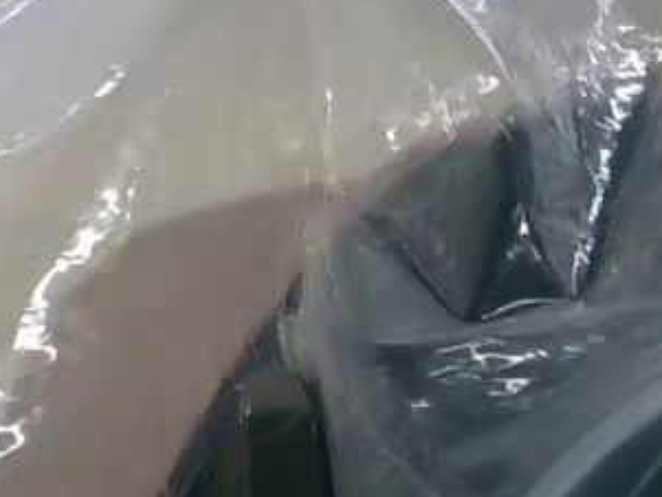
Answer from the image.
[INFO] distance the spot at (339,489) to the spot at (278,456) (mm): 6
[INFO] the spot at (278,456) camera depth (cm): 7.5
